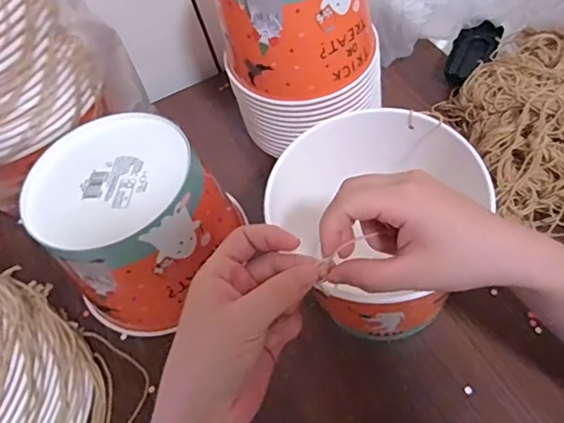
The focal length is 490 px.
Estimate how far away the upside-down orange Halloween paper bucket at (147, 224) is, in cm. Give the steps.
Opposite edges: (39, 157), (176, 329)
Actual span ≈ 19.4 cm
Span in the image = √((176 - 39)² + (329 - 157)²) = 220 px
Distance from the camera = focal length × actual span / span in the image = 490 × 19.4 / 220 = 43.2 cm
